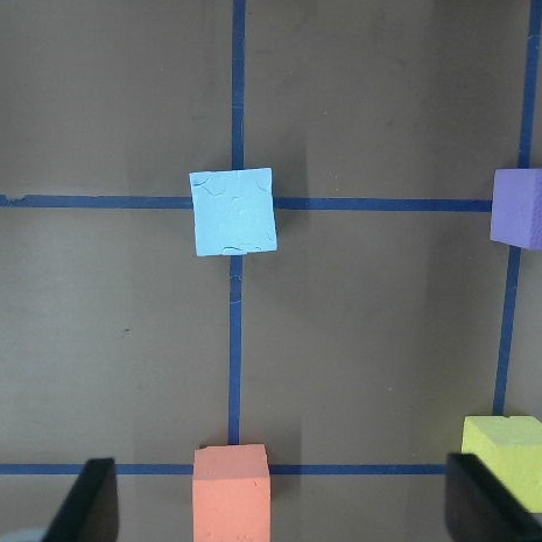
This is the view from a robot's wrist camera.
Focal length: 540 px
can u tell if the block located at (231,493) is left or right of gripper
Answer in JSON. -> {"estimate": "left"}
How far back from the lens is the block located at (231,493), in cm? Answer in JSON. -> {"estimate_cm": 42.3}
